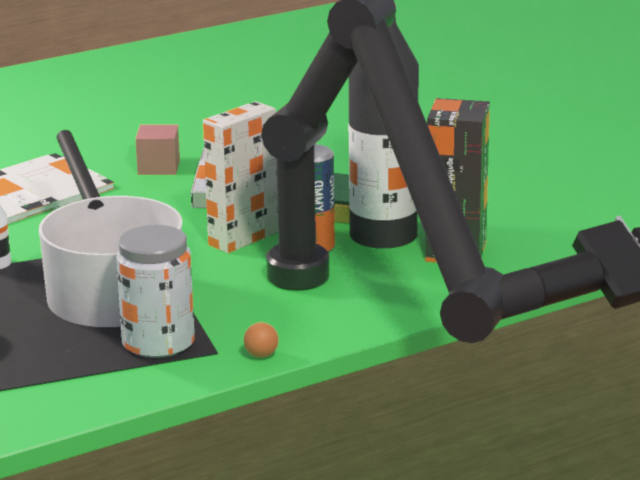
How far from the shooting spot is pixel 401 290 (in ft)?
7.481

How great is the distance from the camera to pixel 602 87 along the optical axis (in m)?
2.912

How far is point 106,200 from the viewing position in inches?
90.86

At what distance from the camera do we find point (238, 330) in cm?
219.1

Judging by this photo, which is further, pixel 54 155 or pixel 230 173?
pixel 54 155

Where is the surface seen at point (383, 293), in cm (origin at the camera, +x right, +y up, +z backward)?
(7.7, -6.5, -227.3)

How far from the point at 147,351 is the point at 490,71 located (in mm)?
1062

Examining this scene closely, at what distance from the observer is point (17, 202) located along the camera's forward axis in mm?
2516

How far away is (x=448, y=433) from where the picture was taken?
329.1cm

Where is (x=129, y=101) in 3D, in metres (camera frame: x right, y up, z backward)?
(-0.294, 0.214, -2.887)

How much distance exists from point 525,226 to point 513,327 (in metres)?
1.226

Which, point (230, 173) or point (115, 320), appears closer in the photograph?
point (115, 320)

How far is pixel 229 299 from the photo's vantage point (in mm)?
2265

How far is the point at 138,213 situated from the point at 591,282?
608 millimetres

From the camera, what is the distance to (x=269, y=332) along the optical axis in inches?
83.12

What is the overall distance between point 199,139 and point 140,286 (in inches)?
26.96

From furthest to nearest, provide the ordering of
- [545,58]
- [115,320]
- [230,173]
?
1. [545,58]
2. [230,173]
3. [115,320]
